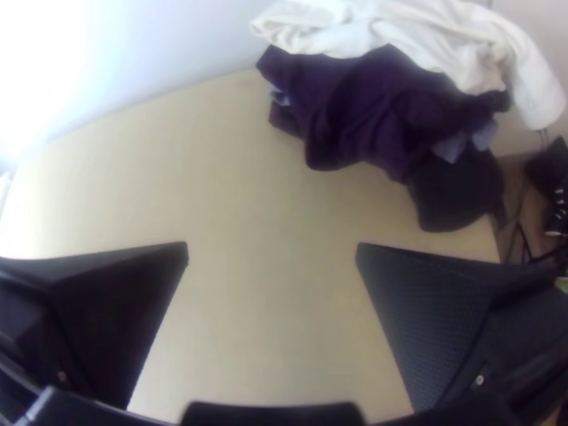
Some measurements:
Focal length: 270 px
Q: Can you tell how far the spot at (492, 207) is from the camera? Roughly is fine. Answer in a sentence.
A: The spot at (492, 207) sits about 25 centimetres away.
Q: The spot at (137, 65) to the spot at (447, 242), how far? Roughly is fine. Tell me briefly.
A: Straight line: 72 centimetres.
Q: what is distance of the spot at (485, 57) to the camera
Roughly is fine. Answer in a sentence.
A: It's 14 centimetres away.
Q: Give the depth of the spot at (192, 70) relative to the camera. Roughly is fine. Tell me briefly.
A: 56 centimetres, roughly.
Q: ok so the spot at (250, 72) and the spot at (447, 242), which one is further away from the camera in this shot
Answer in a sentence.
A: The spot at (250, 72) sits farther back.
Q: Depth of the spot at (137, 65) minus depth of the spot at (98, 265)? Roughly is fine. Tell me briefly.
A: Roughly 47 centimetres.
